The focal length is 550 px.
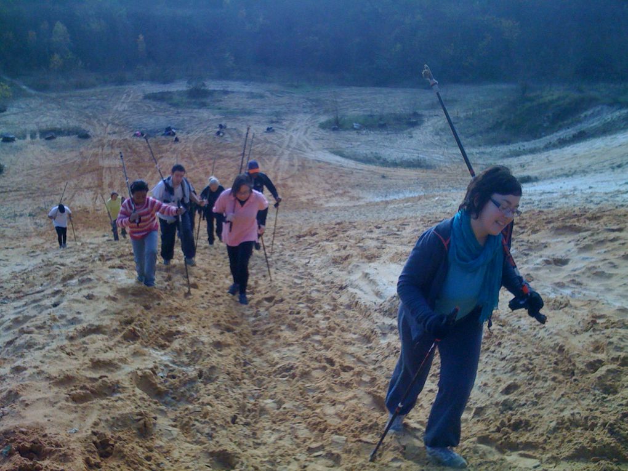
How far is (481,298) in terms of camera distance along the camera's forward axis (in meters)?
3.54

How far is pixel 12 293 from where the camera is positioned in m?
7.48

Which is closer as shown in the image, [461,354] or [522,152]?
[461,354]

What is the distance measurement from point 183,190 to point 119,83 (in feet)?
126

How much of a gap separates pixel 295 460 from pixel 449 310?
1761mm

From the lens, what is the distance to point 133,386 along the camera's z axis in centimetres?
477

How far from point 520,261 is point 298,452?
4221 millimetres

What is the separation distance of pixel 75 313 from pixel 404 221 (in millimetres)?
7073

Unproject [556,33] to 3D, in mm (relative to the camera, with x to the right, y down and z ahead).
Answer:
(19346, -16085, 43906)

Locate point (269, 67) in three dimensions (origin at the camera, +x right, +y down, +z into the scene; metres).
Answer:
(-4.07, -15.32, 50.25)

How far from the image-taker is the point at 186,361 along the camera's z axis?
18.3ft

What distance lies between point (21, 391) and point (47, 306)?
6.79 feet

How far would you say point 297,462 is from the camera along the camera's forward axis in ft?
13.9

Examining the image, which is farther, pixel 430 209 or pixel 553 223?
pixel 430 209

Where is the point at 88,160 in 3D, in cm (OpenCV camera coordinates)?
(-1068, -357, 2617)

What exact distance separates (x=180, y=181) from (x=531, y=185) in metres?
9.78

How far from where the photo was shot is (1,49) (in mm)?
47812

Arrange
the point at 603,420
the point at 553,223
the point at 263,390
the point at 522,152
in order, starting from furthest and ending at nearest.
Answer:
the point at 522,152, the point at 553,223, the point at 263,390, the point at 603,420

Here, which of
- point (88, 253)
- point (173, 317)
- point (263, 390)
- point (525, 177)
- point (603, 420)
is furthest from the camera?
point (525, 177)

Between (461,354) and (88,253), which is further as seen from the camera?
(88,253)

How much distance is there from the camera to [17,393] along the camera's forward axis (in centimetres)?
430

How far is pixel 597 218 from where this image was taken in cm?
779

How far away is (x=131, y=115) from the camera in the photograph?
3381 cm
